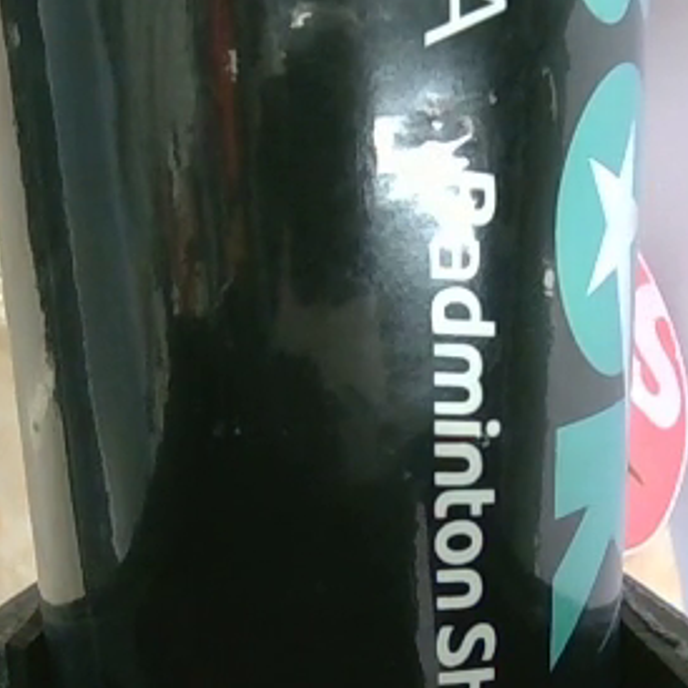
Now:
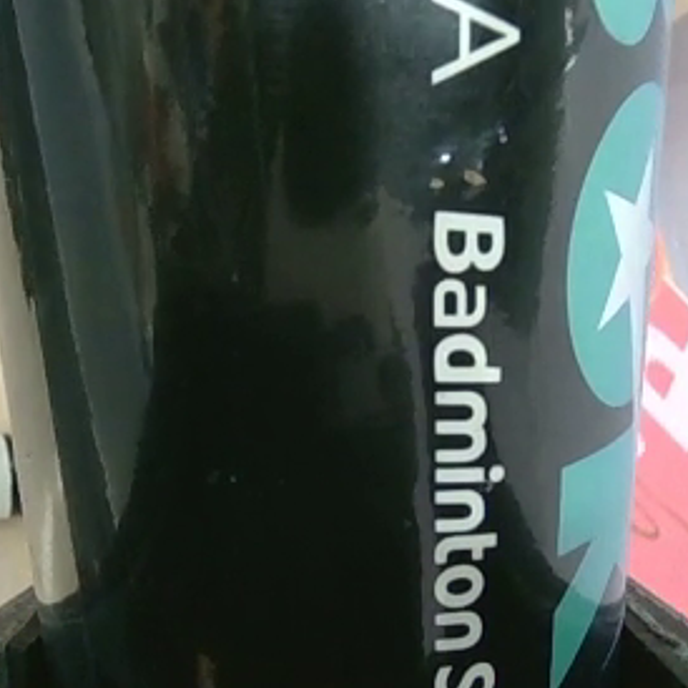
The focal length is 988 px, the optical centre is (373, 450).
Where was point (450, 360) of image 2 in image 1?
moved
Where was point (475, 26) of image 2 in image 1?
moved
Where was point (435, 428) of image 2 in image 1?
moved
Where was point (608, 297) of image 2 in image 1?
moved
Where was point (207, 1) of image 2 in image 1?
moved
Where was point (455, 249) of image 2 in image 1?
moved
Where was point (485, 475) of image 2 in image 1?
moved
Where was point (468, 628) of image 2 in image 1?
moved
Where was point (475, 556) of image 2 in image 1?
moved
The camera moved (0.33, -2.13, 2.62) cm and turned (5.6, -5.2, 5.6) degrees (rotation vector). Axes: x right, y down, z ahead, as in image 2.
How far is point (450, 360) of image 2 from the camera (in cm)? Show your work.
In image 1: it moved, so can't triangulate
Depth by eye ≈ 8.2 cm
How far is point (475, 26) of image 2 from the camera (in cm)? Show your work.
In image 1: it moved, so can't triangulate
Depth by eye ≈ 7.5 cm
